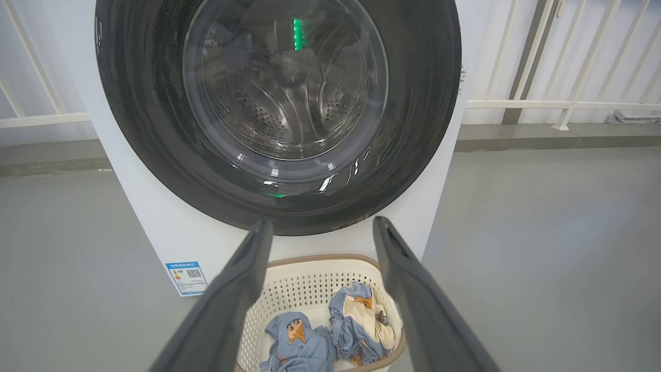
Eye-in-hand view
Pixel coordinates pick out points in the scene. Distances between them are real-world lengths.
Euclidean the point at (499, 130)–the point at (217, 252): 1465 millimeters.
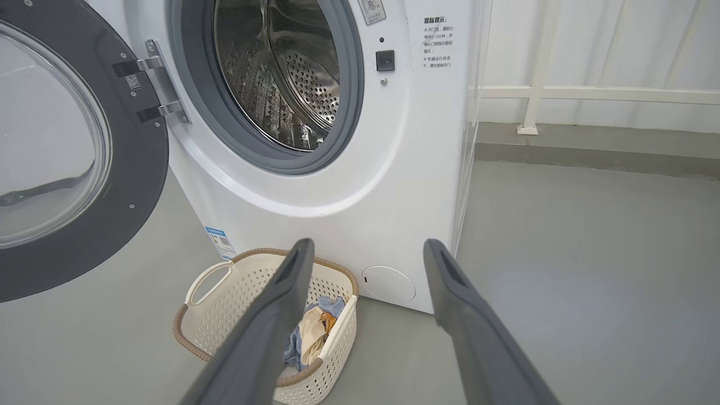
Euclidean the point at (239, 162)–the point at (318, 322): 314 millimeters.
